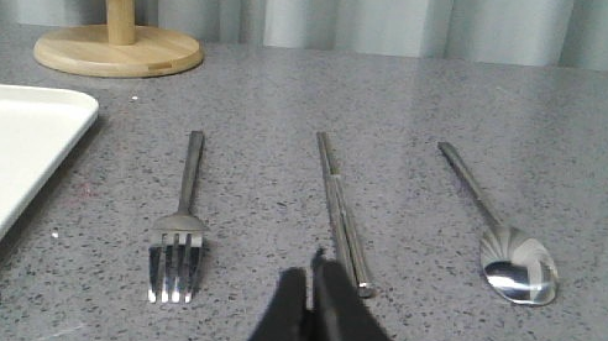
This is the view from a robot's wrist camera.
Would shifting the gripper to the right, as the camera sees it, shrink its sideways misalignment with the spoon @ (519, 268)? Yes
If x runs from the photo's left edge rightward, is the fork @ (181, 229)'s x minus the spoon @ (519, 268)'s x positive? No
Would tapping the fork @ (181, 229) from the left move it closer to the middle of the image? Yes
